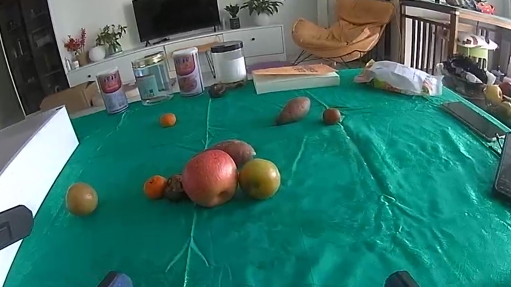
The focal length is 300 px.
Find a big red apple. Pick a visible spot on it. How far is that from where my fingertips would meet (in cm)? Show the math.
Where the fingertips would meet: at (259, 268), depth ≈ 12.9 cm
Big red apple: at (210, 172), depth ≈ 33.2 cm
Forward = object depth − fingertip depth = 33.2 − 12.9 = 20.3 cm
Right of the fingertips ≈ -5.3 cm
Down from the fingertips ≈ -5.2 cm
Distance = √(forward² + right² + down²) = √(20.3² + (-5.3)² + (-5.2)²) = 21.6 cm
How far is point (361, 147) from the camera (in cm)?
43.6
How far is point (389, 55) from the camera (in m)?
2.290
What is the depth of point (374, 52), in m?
2.284
